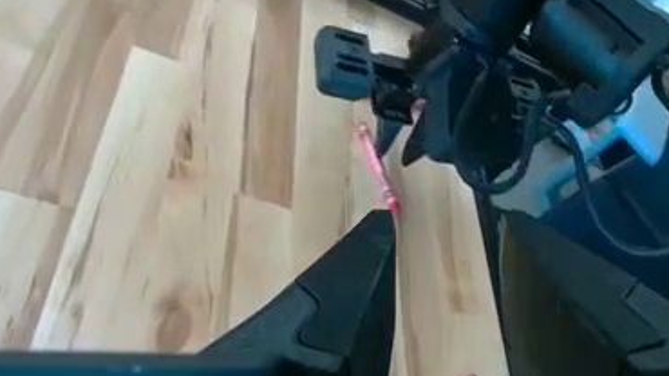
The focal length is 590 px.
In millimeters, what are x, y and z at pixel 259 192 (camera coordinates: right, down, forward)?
(-52, 2, 421)

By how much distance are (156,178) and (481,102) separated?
0.212 m

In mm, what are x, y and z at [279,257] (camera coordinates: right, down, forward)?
(-35, 45, 400)

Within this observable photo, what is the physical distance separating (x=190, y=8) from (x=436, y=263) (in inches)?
11.43

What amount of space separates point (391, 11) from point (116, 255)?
42.9 cm

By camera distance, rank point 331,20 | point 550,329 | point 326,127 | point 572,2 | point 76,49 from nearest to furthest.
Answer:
point 550,329
point 572,2
point 76,49
point 326,127
point 331,20

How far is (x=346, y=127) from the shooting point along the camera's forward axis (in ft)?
1.655

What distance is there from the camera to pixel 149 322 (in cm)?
33.6

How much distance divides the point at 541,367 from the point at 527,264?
1.4cm

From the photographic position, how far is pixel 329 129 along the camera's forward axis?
492 millimetres

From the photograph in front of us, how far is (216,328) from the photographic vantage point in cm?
35.3

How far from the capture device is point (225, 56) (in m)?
0.477

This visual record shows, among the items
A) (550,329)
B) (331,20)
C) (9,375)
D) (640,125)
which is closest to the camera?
(9,375)

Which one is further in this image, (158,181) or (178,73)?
(178,73)

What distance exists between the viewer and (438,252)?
477mm

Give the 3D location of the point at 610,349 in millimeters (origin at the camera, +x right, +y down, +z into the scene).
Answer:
(29, 17, 60)

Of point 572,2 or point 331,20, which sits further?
point 331,20

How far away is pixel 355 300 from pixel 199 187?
34.0 centimetres

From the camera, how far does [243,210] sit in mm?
406

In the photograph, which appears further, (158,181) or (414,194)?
(414,194)

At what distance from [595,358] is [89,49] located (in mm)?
419

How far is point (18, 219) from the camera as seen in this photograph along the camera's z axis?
333 millimetres

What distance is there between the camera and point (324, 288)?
7.5cm
